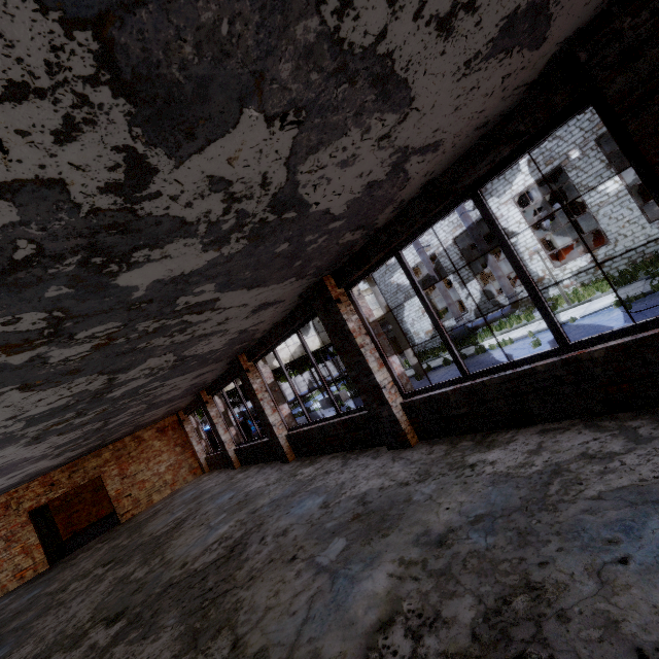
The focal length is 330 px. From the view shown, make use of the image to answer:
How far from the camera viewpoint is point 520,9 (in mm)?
2035

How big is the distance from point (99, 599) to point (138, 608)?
204 centimetres

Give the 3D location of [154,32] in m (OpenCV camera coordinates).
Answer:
(-0.65, -1.10, 1.22)

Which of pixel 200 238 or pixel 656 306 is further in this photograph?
pixel 656 306

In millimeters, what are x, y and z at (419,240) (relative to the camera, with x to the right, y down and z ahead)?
(7032, -6952, 25719)

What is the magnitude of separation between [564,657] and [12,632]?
33.4 feet

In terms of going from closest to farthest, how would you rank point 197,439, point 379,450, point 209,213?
point 209,213 < point 379,450 < point 197,439

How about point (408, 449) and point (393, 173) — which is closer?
point (393, 173)

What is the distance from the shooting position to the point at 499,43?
2240 mm

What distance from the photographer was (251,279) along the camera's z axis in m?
4.11

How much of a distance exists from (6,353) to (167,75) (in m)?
2.89

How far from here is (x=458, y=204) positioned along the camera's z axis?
4.00m

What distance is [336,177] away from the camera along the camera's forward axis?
9.27 feet

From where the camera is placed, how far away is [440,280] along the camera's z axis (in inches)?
958

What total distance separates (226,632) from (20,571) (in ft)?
47.7

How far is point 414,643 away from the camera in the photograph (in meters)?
2.10

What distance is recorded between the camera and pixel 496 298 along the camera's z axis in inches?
901

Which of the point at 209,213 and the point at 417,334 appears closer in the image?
the point at 209,213

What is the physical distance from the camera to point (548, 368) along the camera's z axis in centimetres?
373

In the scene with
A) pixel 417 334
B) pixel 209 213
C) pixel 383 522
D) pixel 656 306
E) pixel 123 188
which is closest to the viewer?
pixel 123 188

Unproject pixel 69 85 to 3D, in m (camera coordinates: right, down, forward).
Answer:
(-0.99, -0.92, 1.25)

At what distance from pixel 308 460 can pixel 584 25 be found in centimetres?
816

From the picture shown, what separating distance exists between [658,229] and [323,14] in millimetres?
22409
